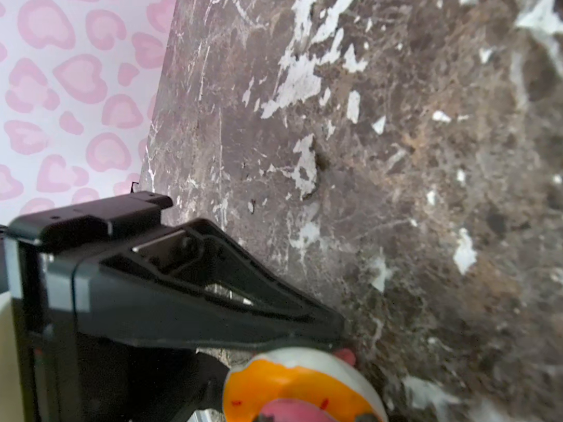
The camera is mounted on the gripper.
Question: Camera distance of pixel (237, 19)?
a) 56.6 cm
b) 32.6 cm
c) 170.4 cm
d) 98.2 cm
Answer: b

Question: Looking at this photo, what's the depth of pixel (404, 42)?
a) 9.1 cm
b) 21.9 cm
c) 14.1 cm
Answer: c

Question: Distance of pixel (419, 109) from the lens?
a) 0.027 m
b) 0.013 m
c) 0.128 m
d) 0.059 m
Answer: c

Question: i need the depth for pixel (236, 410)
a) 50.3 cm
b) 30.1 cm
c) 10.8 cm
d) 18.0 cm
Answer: c

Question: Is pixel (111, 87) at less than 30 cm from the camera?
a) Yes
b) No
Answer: b

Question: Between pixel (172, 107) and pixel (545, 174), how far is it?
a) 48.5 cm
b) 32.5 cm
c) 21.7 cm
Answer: a

